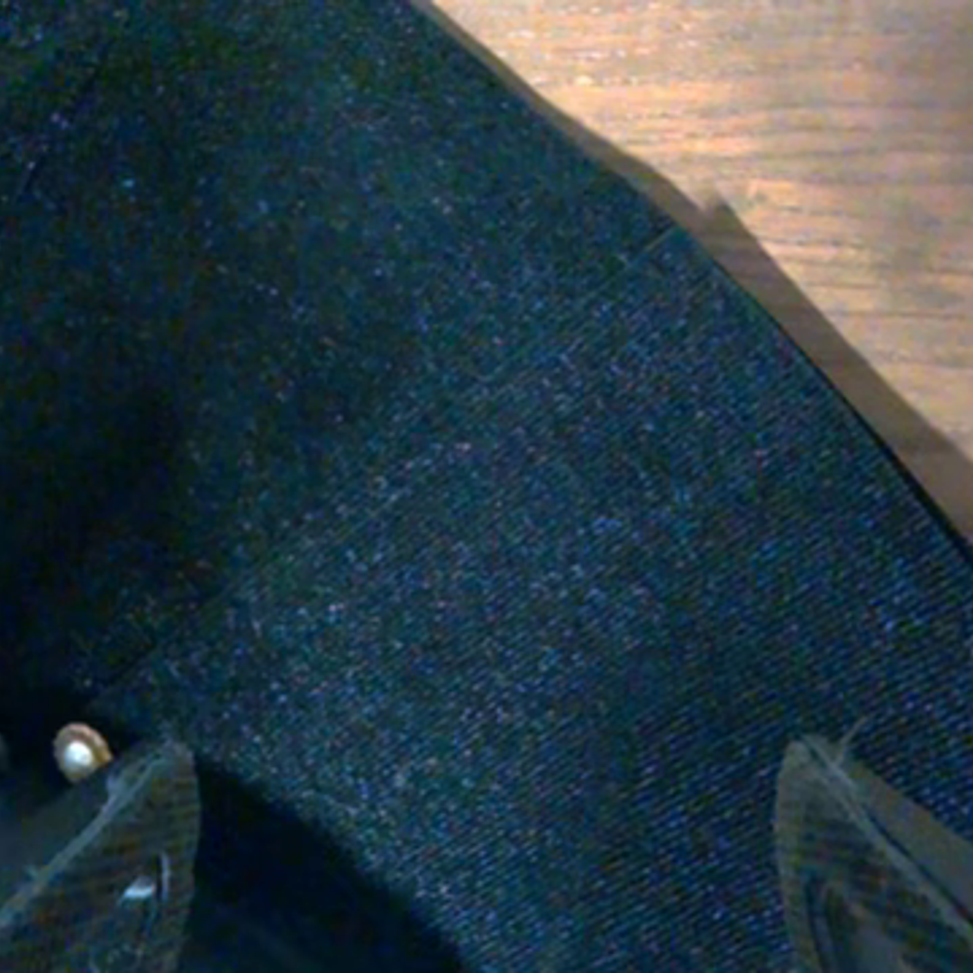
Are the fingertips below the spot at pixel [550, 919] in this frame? No
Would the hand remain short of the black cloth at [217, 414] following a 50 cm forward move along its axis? No
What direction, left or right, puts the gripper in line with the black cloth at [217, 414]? left
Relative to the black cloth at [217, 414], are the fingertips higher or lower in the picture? Lower
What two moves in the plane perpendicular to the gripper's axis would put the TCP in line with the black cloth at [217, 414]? 9.3 cm left; 3.0 cm down
